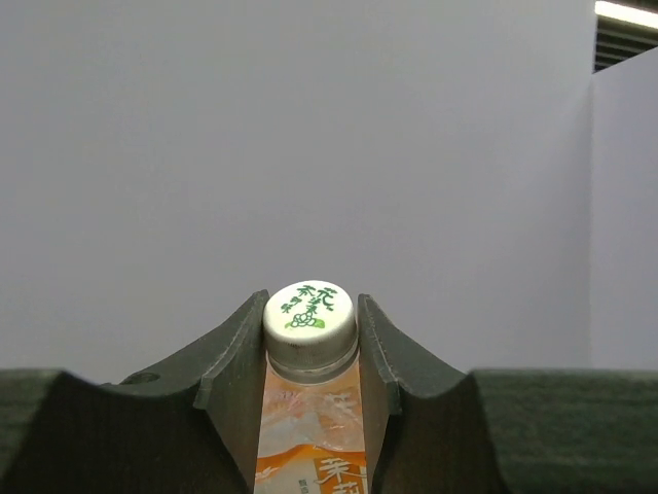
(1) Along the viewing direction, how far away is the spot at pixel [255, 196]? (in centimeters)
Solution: roughly 56.0 centimeters
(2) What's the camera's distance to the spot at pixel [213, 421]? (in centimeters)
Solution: roughly 7.3 centimeters
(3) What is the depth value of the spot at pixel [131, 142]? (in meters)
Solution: roughly 0.505 meters
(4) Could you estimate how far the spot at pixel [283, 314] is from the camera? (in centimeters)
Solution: roughly 12.6 centimeters
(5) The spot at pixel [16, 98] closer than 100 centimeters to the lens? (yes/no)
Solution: yes
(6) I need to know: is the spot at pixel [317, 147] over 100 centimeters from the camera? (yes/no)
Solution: no
